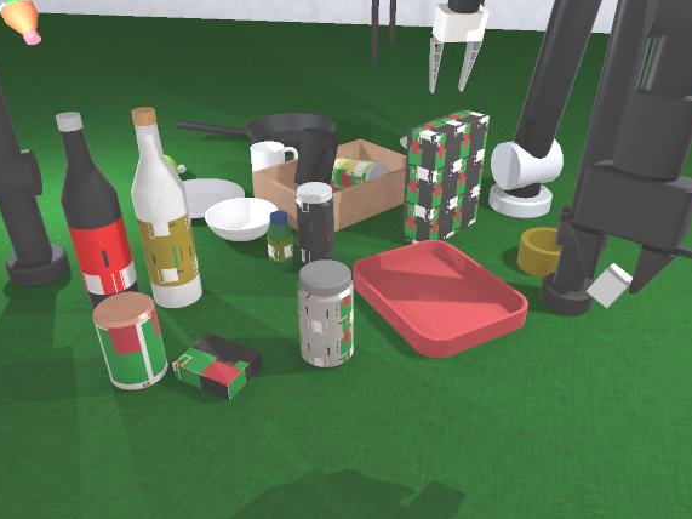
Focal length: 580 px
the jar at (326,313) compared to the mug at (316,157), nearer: The jar.
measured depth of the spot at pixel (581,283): 87.1 centimetres.
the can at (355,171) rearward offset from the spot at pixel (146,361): 46.9 centimetres.
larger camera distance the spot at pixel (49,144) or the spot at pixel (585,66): The spot at pixel (585,66).
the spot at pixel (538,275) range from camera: 97.3 centimetres.
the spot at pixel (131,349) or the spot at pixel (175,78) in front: The spot at pixel (131,349).
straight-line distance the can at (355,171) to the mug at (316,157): 9.6 centimetres.
